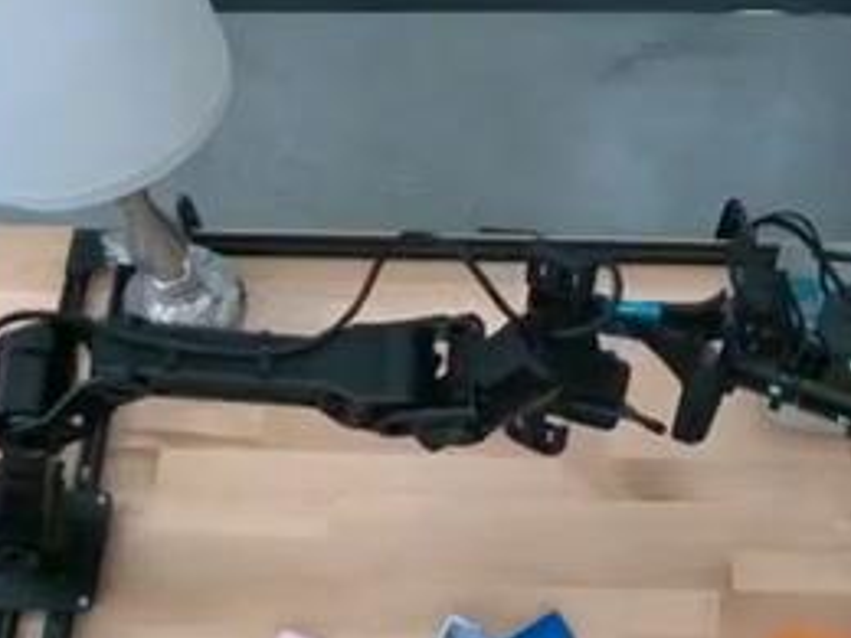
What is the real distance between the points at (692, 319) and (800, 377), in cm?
10.7
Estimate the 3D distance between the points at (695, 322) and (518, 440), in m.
0.18
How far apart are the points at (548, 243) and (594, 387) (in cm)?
11.6
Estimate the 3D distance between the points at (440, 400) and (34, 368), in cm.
27.8
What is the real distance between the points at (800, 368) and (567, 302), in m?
0.20
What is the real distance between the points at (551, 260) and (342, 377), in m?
0.19
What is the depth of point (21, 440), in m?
0.70
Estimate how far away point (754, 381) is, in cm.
85.1
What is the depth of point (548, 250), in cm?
79.2
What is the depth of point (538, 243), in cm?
79.8
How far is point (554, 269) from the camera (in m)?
0.79
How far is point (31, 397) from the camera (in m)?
0.70
